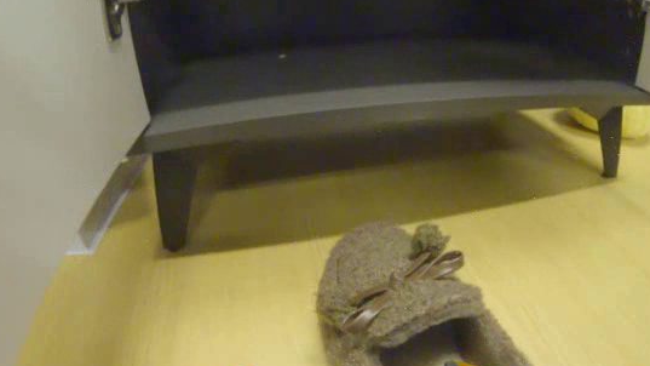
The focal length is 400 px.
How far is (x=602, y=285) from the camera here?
9.80 inches

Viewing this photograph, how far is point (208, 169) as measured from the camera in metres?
0.461

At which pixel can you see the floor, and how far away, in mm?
[285,338], 249 mm

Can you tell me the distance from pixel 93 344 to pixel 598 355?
0.378 meters

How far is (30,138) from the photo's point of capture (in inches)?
4.95

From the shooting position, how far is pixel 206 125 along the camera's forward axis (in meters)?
0.259

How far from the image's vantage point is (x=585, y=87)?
29.9 centimetres

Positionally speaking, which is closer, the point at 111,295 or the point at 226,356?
the point at 226,356

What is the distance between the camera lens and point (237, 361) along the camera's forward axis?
233 millimetres

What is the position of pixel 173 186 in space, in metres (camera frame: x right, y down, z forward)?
(-0.132, 0.003, 0.320)

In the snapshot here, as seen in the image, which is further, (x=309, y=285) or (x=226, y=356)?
(x=309, y=285)

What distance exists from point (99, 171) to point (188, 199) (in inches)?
5.99

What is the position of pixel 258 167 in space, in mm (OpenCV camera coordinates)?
(-79, -20, 455)

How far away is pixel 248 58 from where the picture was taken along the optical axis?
421mm

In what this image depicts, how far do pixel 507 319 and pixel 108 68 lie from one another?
1.075 ft

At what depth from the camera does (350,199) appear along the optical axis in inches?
15.26

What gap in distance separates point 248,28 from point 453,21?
30.4 cm

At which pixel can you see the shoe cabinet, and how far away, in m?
(384, 107), 0.269 m

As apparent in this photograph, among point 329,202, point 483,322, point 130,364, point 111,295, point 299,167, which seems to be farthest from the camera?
point 299,167
